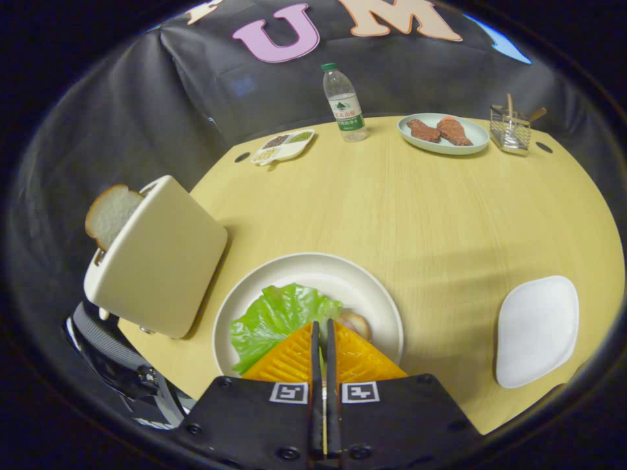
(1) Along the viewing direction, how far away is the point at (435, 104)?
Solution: 50.1 cm
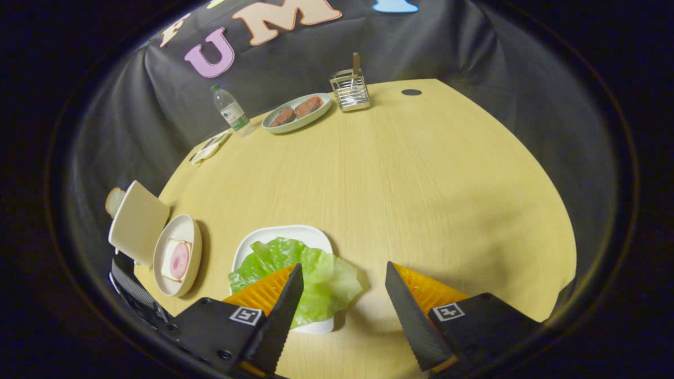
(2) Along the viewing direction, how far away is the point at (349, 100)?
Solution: 40.7 cm
